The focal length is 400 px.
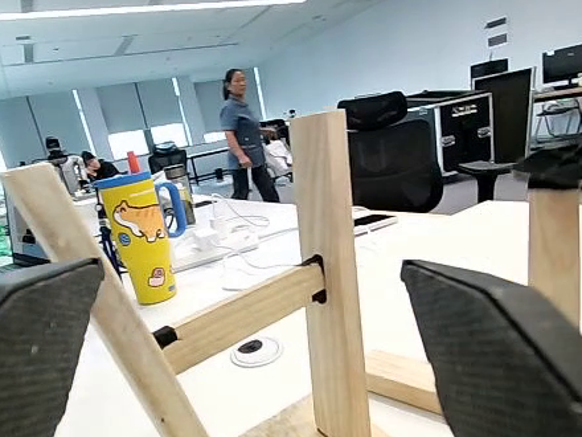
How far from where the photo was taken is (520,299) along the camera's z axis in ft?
0.222

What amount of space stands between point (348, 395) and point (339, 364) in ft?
0.062

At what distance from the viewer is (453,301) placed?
76 mm

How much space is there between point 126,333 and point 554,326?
0.157 metres

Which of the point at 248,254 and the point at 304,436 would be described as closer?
the point at 304,436

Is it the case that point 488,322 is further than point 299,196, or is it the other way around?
point 299,196

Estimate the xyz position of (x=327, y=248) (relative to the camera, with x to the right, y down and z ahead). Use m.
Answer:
(0.022, 0.019, 0.251)

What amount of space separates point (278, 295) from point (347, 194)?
0.075 metres

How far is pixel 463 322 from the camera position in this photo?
0.242 feet

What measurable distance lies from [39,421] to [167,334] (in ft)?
0.430

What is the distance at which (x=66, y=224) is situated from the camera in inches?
6.12

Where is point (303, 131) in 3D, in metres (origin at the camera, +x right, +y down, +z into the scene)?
(0.007, -0.053, 0.255)

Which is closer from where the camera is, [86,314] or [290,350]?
[86,314]

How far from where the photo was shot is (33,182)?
15.0 cm

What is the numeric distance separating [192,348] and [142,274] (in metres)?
0.446

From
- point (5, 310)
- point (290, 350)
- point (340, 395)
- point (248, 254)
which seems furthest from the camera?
point (248, 254)

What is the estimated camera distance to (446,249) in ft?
2.051

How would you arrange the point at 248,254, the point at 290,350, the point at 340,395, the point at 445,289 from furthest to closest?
the point at 248,254
the point at 290,350
the point at 340,395
the point at 445,289

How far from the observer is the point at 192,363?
0.200 meters

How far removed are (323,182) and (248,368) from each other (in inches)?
9.32

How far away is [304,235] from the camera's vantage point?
263 millimetres

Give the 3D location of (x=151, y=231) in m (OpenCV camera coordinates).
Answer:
(-0.217, 0.020, 0.601)

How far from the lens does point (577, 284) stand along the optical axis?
237 millimetres
